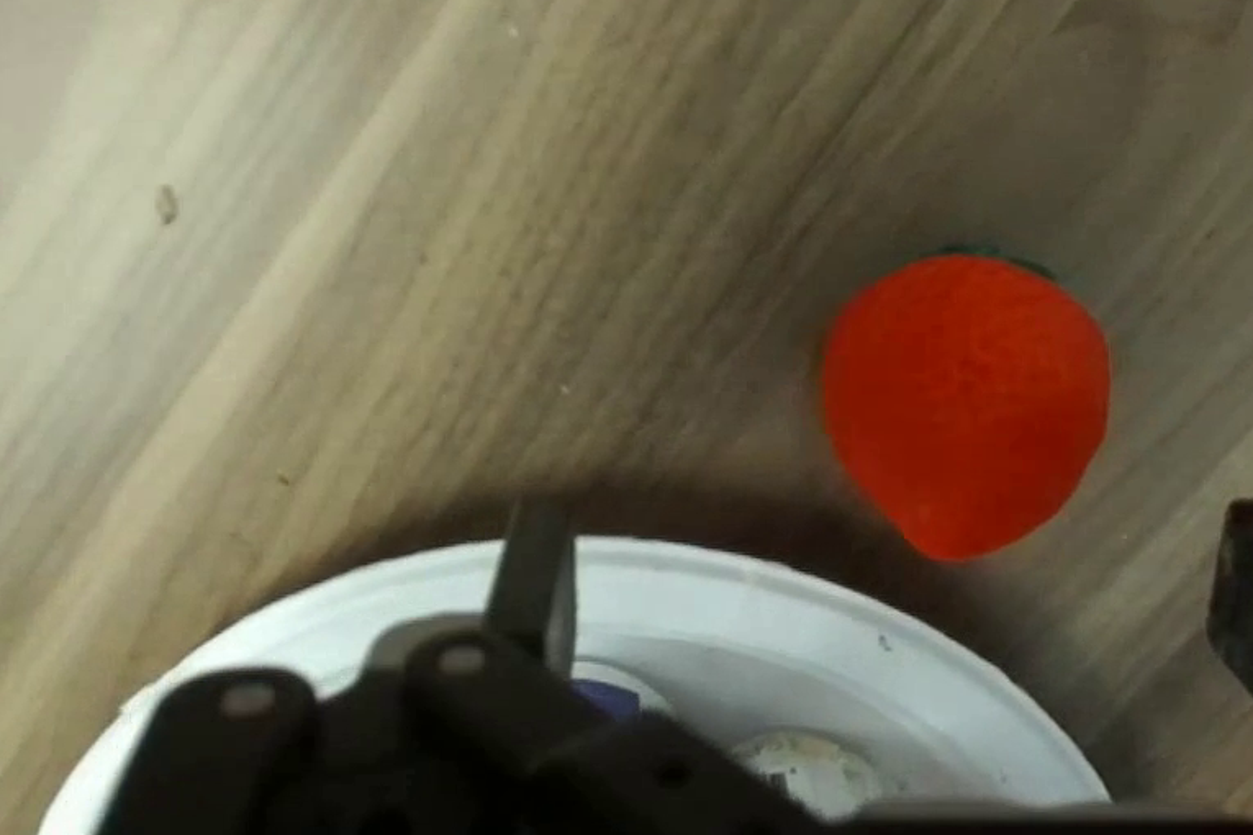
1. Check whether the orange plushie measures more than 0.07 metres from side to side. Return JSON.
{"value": false}
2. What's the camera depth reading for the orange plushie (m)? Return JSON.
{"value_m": 0.172}
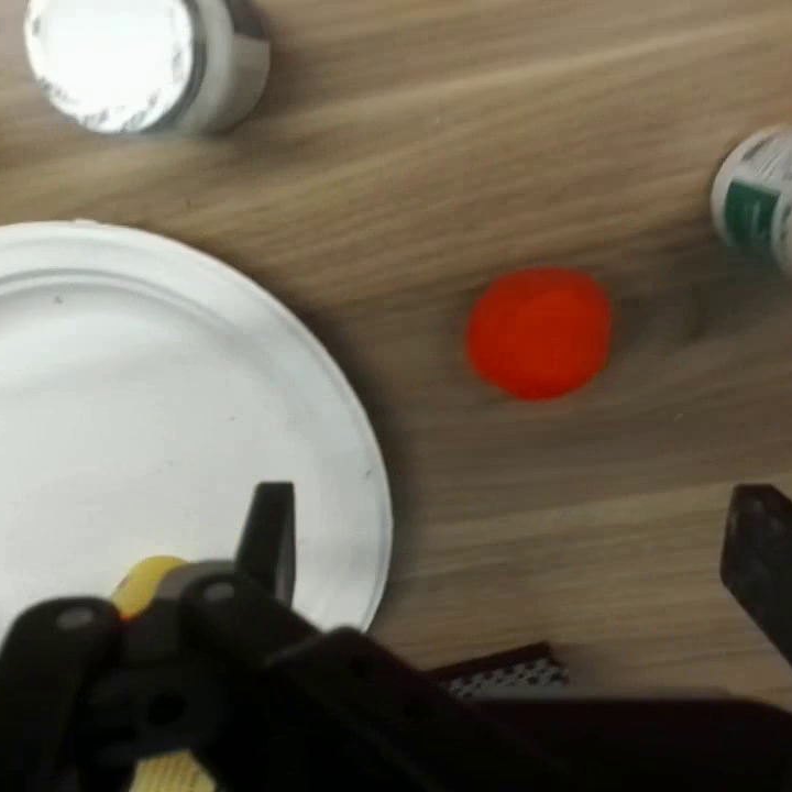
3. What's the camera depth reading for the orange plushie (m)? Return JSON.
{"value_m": 0.241}
